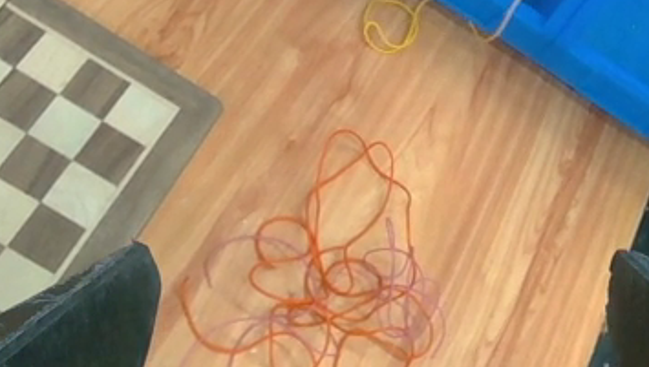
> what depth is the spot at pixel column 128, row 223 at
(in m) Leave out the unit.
0.471
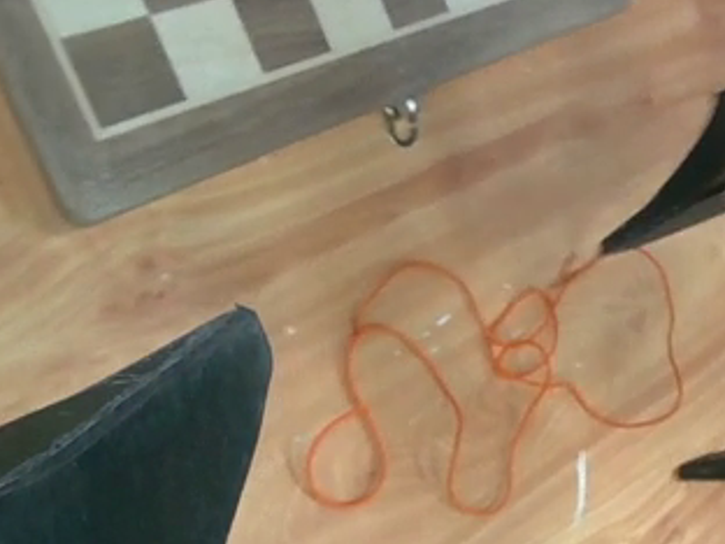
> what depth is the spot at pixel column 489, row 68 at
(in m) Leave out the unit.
0.454
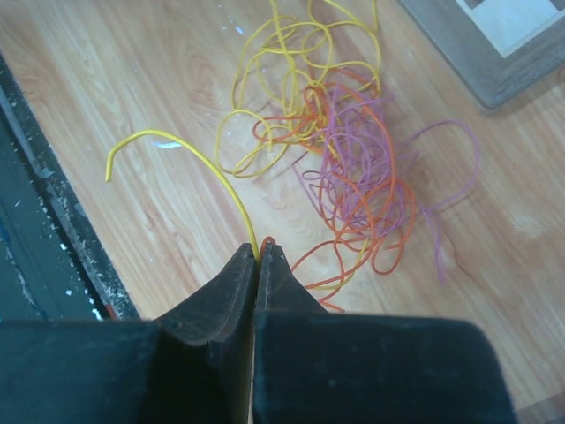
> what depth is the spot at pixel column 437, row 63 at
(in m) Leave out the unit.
0.248
